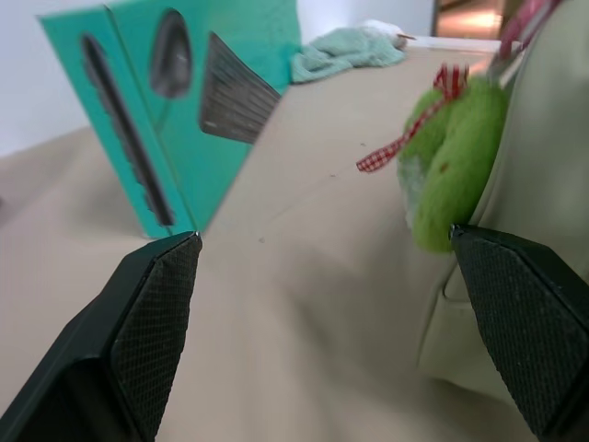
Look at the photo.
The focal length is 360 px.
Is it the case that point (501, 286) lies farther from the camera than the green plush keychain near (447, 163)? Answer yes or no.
No

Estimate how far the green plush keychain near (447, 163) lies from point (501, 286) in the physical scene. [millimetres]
40

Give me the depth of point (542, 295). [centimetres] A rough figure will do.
7

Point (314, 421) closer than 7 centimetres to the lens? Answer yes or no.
No

